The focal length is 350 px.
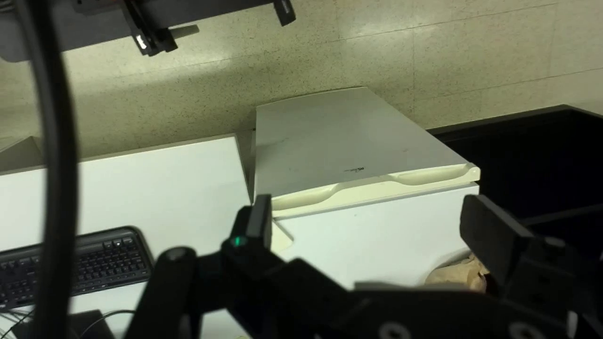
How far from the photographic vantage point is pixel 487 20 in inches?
53.47

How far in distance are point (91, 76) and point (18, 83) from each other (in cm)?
23.3

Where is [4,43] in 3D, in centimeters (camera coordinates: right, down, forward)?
(-47.5, -20.1, 54.9)

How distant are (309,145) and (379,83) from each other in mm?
646

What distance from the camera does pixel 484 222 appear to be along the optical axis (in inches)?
5.58

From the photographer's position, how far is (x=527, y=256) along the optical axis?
109mm

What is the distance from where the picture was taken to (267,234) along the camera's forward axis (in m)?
0.136

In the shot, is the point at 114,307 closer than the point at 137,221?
No

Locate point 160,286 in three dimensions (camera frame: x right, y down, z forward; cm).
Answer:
(-3.9, 3.2, 9.4)

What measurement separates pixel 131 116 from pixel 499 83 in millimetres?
1531

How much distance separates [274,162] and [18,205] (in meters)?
0.607

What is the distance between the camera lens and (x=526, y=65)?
4.749ft

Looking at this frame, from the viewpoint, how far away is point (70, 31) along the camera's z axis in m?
0.510

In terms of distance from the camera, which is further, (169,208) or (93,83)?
(93,83)

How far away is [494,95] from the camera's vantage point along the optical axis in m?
1.489

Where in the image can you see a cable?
[56,156]

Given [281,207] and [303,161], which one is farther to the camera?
[303,161]

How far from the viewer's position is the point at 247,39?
4.291 ft
